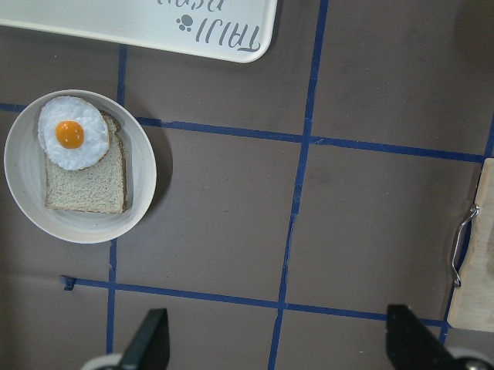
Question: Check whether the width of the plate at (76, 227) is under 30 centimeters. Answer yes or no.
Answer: yes

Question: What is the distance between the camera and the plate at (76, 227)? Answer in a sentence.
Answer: I'd say 49.4 centimeters.

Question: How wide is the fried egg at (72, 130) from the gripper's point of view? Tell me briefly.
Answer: Looks like 9.1 centimeters.

